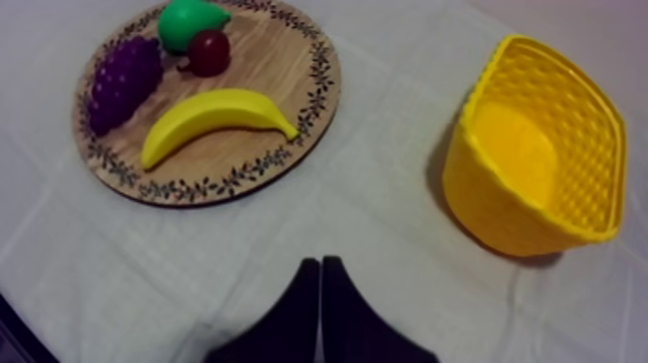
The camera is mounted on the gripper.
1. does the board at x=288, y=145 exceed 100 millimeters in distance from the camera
yes
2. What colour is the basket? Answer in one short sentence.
The basket is yellow.
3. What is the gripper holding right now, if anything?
Nothing, it's empty.
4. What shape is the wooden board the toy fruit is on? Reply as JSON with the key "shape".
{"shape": "round"}
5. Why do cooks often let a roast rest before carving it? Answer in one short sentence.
Resting helps the meat keep more of its juices when it is cut.
